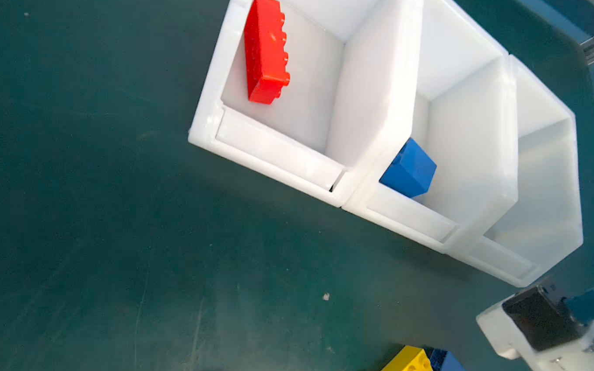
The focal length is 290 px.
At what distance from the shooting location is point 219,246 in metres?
0.20

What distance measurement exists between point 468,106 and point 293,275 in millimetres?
231

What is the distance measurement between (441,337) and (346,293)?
0.12 metres

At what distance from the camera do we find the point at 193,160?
208mm

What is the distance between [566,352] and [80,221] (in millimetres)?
276

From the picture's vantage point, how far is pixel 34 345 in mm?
145

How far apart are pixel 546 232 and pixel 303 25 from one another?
308mm

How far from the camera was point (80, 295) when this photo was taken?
0.523 feet

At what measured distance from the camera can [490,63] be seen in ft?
0.98

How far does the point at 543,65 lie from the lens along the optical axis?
522 millimetres

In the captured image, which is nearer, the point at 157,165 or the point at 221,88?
the point at 221,88

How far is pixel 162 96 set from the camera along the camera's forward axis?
0.685 feet

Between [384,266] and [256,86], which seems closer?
[256,86]

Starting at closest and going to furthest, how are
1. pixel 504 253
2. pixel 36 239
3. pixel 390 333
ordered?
pixel 36 239, pixel 390 333, pixel 504 253

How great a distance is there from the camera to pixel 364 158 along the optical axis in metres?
0.21

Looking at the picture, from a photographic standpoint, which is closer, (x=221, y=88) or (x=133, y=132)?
(x=221, y=88)

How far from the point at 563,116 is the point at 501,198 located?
0.17 metres

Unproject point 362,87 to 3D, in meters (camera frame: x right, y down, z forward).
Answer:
(0.051, -0.071, 0.241)

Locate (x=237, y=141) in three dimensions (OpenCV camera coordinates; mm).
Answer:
(-39, -26, 192)

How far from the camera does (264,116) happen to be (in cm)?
24.4

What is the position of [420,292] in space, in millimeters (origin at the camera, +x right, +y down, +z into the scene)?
(117, 96, 277)

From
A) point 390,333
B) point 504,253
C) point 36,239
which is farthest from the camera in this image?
point 504,253

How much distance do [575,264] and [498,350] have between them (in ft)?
1.20
